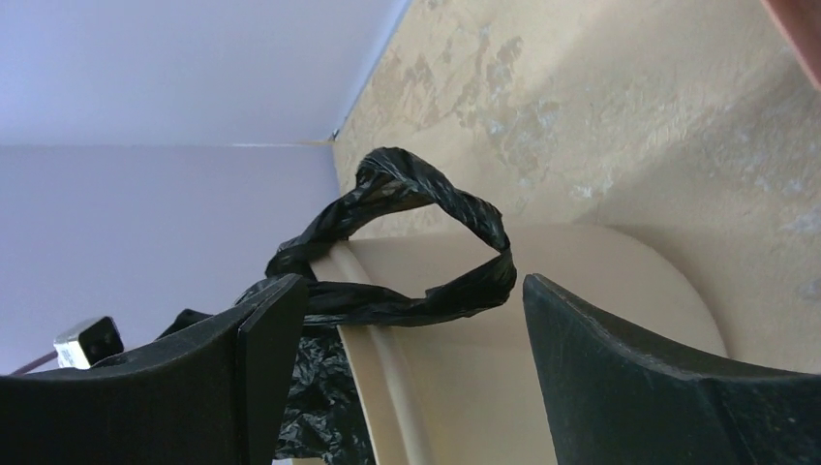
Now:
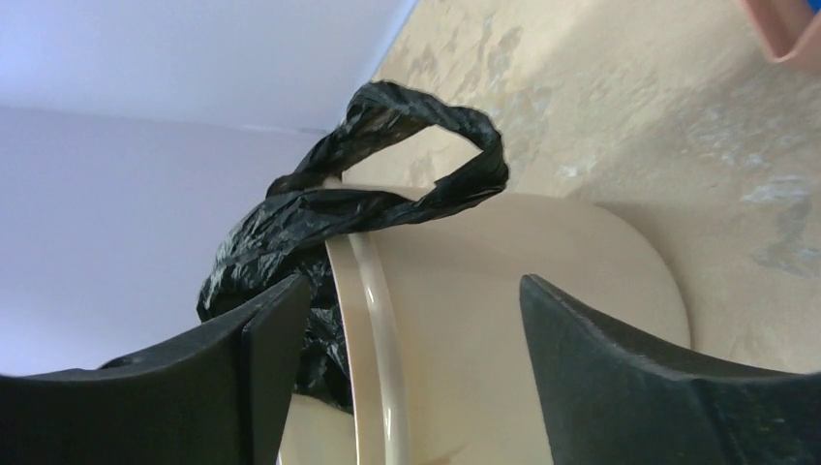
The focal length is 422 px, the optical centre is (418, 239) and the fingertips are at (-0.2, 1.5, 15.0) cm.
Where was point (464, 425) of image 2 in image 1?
out of view
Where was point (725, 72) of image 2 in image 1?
[755, 90]
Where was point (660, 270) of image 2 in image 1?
[691, 299]
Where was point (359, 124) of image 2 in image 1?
[369, 190]
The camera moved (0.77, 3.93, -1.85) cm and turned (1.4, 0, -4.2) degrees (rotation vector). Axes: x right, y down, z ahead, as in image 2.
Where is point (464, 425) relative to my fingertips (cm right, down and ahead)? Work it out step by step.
Same point in image 1: out of view, so can't triangulate
Depth ≈ 16.9 cm
Right of the camera = (x - centre x) × depth / focal length = (464 - 418) × 16.9 / 422 = 1.8 cm
Down from the camera = (y - centre y) × depth / focal length = (425 - 239) × 16.9 / 422 = 7.4 cm
From the fingertips = (right, down, depth) - fingertips = (1.8, 7.4, 16.9) - (-0.2, 1.5, 15.0) = (2.0, 5.9, 1.9) cm
Between the fingers? no
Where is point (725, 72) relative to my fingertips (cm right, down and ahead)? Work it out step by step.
Same point in image 1: (755, 90)
Lens distortion: small
Without the rotation = (755, 90) rotated by (-1.4, 0, 4.2) degrees = (762, 126)
Disparity in y = 126 - 72 = 54 px
Pixels from centre = 126 - 239 = -113 px
Depth = (focal length × move down - pixels from centre × move ahead) / disparity = (422 × 3.93 - (-113) × (-1.85)) / 54 = (1658.46 - 209.05) / 54 = 1449.41 / 54 = 26.8 cm
Right of the camera ≈ 19.8 cm
Down from the camera ≈ -10.8 cm
From the fingertips = (right, down, depth) - fingertips = (19.8, -10.8, 26.8) - (-0.2, 1.5, 15.0) = (20.0, -12.3, 11.8) cm
Between the fingers? no
